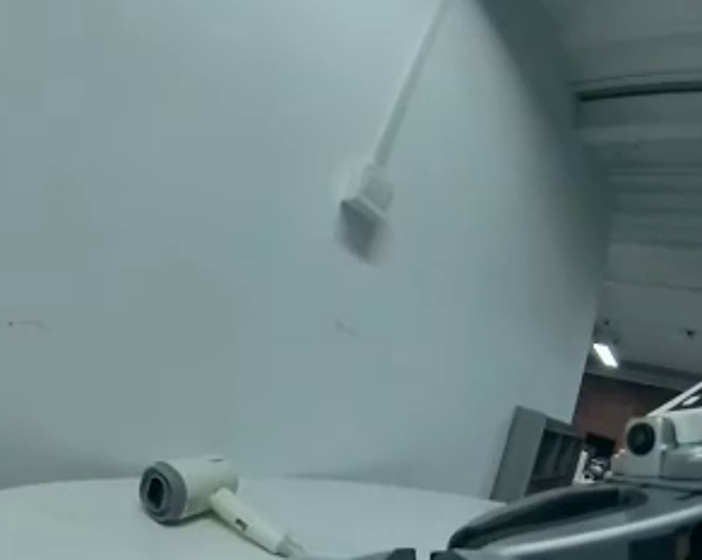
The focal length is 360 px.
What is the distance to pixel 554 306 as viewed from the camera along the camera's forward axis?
1.444 metres

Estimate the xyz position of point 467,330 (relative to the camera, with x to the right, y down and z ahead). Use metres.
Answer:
(0.330, 0.137, 0.996)

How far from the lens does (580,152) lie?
5.268ft

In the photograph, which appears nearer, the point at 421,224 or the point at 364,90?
the point at 364,90

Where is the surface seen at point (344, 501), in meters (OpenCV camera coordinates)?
(-0.024, 0.384, 0.565)

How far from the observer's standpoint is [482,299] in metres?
1.036

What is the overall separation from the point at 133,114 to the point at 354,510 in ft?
2.237

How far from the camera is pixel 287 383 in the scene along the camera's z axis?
631 millimetres

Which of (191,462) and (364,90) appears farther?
(364,90)

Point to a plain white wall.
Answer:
(22, 130)

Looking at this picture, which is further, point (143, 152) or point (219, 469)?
point (143, 152)

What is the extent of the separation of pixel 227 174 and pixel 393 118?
39.1 cm

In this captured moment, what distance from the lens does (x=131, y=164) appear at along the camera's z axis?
487 mm

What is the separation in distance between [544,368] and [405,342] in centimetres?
95.6

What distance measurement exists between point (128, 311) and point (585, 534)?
1.817 feet

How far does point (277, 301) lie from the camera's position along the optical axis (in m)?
0.626

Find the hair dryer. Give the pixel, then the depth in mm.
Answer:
(191, 484), 373 mm

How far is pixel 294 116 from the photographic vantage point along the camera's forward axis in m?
0.645

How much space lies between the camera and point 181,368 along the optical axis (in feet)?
1.706
